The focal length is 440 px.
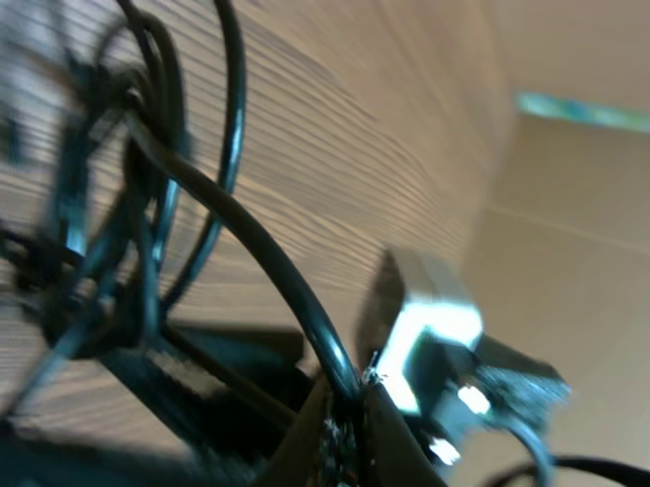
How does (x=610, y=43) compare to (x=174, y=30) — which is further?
(x=610, y=43)

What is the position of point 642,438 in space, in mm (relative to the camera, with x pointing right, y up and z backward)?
(524, -324, -683)

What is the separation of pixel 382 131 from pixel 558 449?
0.652 metres

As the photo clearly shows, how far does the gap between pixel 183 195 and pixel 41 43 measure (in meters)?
0.120

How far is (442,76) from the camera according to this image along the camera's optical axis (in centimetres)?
57.0

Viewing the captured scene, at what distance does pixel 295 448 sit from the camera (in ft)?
0.208

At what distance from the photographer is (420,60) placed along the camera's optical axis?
0.517 m

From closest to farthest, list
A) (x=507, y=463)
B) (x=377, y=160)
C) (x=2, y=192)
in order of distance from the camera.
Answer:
(x=2, y=192), (x=377, y=160), (x=507, y=463)

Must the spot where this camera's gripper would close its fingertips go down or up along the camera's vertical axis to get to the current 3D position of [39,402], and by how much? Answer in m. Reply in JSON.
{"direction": "down", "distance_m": 0.066}

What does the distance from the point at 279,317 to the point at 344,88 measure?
0.776 feet

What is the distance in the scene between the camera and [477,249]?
88.6cm

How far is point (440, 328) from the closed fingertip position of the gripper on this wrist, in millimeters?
40

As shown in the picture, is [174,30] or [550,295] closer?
[174,30]

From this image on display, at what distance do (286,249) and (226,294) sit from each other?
75mm

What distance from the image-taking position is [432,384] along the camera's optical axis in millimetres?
123

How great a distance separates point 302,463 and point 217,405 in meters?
0.123

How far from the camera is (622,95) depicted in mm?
700

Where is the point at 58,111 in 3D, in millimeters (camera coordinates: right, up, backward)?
(-141, 70, -243)

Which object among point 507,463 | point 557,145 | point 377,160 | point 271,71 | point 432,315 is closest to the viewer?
point 432,315

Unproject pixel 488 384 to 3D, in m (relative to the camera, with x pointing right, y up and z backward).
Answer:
(0.045, -0.039, -0.119)

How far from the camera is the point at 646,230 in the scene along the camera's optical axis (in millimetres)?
734

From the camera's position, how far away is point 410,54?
19.47 inches

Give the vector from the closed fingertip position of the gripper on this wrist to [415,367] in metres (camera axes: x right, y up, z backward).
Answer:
(0.020, -0.002, -0.032)

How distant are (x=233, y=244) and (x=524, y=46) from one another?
59.9cm

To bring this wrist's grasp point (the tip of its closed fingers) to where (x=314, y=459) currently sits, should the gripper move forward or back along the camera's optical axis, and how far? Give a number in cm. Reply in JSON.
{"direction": "back", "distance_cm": 3.4}

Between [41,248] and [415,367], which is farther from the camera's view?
[41,248]

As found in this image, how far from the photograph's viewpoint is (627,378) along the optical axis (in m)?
0.709
